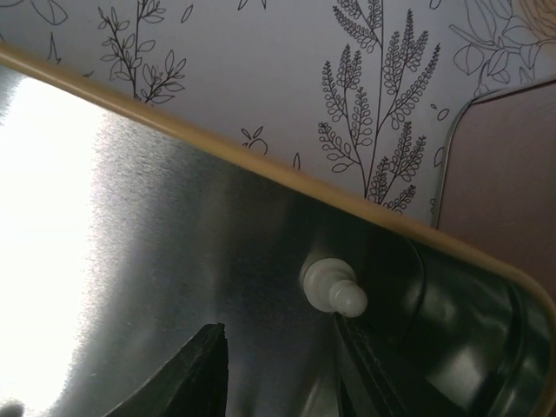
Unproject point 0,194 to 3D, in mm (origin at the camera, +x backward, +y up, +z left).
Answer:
(-103, 4, 77)

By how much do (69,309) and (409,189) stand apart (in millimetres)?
109

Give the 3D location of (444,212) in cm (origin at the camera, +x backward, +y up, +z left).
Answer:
(-11.5, -0.1, -5.2)

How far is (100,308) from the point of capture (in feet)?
0.357

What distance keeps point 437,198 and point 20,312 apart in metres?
0.130

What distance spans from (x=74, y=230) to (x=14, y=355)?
0.042 meters

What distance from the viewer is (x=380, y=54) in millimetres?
113

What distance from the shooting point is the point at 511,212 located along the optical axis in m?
0.084

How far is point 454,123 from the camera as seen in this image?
11.7 cm

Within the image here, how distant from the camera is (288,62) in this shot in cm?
11.1

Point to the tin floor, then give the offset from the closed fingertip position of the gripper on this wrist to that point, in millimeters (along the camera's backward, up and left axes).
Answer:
[129,260], offset (-13, 20, 46)

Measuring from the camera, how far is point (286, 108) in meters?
0.112

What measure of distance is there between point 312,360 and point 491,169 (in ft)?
0.248

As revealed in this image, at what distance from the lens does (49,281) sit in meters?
0.107

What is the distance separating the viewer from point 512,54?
0.383 feet
